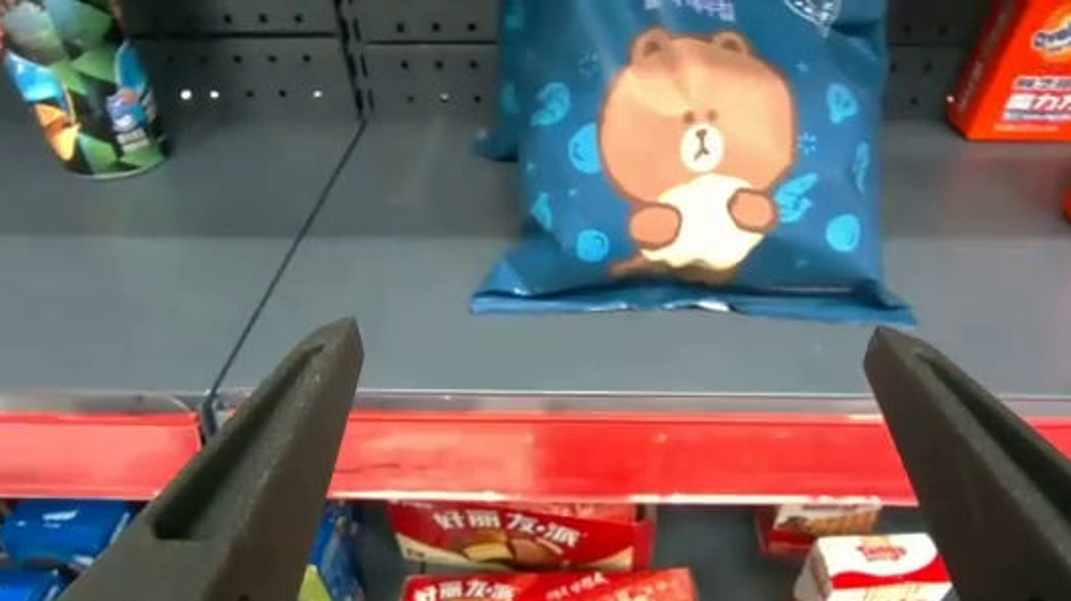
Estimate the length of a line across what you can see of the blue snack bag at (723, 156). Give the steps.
Physical size ≈ 16.3 cm
Edge pixels: (519, 151), (876, 161)
Size in pixels = √((876 − 519)² + (161 − 151)²) = 357 px
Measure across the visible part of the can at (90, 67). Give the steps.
Physical size ≈ 6.7 cm
Edge pixels: (26, 104), (130, 45)
Size in pixels = √((130 − 26)² + (104 − 45)²) = 120 px
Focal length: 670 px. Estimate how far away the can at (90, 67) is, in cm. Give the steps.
Distance = focal length × physical size ÷ size in pixels = 670 × 6.7 ÷ 120 = 37.4 cm
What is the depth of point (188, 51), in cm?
45.3
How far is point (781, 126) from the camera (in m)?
0.281
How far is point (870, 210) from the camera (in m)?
0.307
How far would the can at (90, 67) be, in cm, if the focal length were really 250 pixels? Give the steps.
Distance = focal length × physical size ÷ size in pixels = 250 × 6.7 ÷ 120 = 14.0 cm
